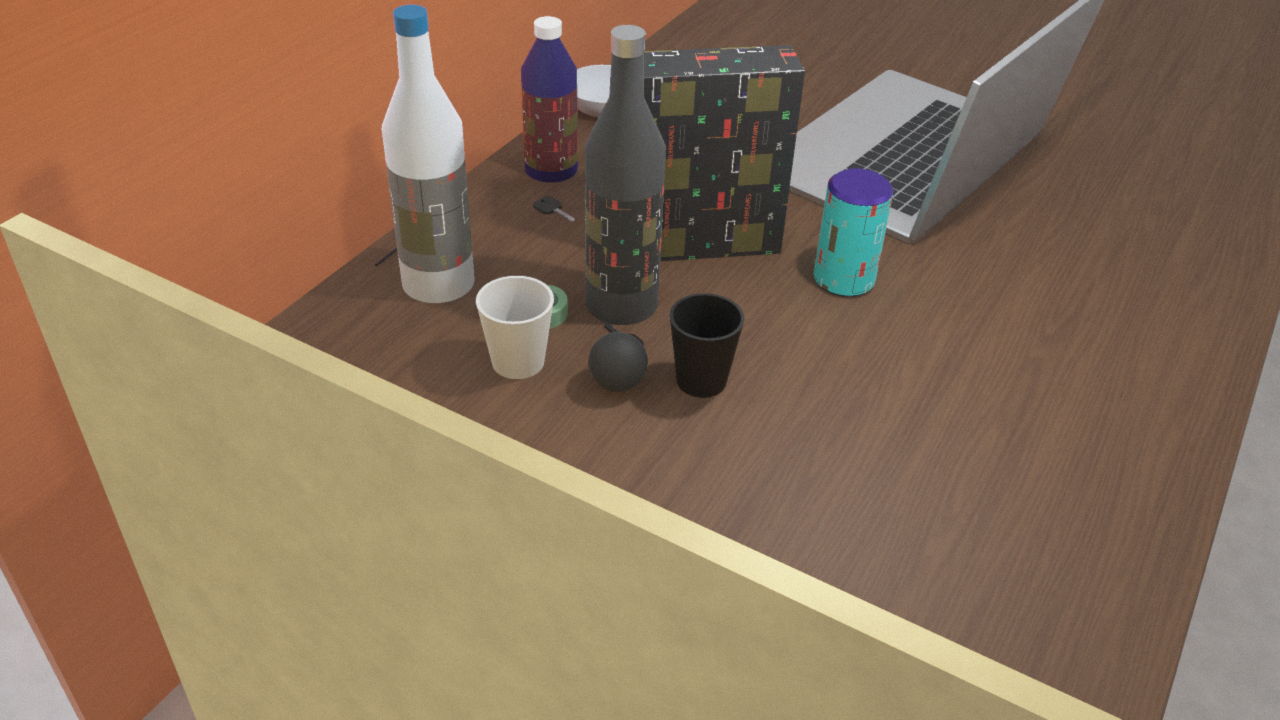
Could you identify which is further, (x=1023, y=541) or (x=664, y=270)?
(x=664, y=270)

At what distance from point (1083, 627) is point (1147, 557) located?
0.10m

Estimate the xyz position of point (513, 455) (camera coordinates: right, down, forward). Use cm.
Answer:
(-7.8, 5.9, 72.8)

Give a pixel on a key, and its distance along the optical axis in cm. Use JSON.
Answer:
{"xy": [551, 207], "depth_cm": 135.0}

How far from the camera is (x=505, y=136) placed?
2004 millimetres

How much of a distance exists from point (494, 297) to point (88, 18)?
532 mm

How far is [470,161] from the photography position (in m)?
1.94

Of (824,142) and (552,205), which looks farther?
(824,142)

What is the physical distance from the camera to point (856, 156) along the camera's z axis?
143.8 centimetres

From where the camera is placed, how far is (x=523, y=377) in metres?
1.13

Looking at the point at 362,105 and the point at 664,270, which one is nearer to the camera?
the point at 664,270

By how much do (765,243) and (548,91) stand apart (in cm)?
29.7

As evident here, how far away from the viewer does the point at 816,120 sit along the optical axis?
1.50 meters

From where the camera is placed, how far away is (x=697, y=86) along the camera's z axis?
3.769 feet

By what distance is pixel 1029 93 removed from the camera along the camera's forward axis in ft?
4.42

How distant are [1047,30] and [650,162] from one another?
0.49 metres

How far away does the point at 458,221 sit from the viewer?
1169mm

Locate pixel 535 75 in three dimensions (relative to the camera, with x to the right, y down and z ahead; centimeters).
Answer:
(-11.6, -31.7, 131.1)
